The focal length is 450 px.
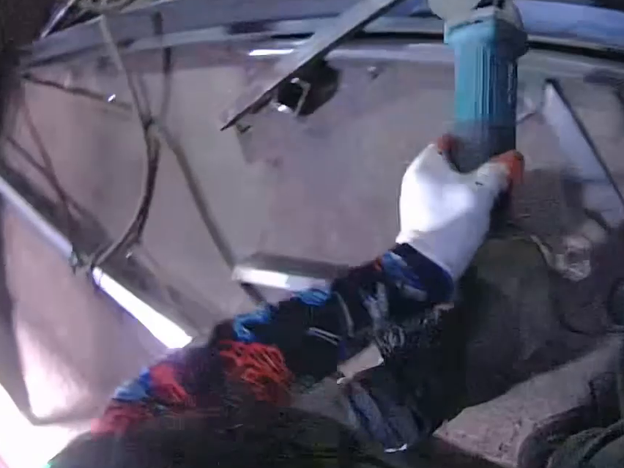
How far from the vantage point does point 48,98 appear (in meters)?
1.128

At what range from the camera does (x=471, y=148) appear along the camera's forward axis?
0.375m

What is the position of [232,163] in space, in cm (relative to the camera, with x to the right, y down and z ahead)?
(-14.0, -12.4, 77.7)

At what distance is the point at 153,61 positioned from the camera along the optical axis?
85.2 centimetres

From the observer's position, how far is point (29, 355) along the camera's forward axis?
166.8cm

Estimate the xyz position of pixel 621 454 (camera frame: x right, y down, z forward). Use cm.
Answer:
(37.3, 27.4, 40.3)

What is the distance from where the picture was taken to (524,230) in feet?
1.674

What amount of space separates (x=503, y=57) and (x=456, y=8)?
0.217ft

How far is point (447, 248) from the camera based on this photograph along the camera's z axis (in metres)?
0.343

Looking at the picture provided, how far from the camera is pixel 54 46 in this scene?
1.075 meters

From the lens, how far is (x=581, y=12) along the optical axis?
1.339ft

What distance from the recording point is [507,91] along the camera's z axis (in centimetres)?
38.1

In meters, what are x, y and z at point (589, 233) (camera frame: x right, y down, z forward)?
(0.339, 0.001, 0.475)
